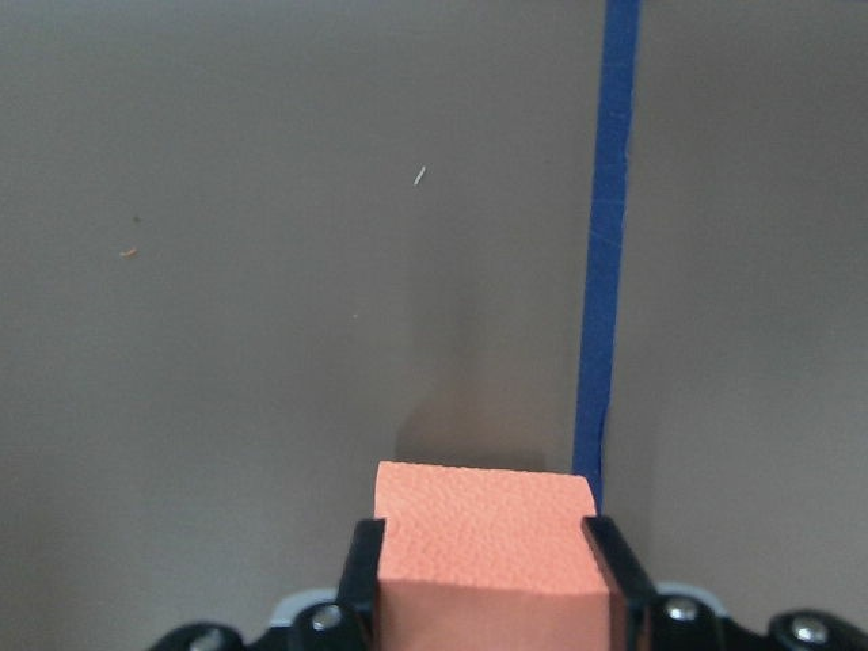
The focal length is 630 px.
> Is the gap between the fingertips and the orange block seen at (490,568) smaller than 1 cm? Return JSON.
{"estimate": false}
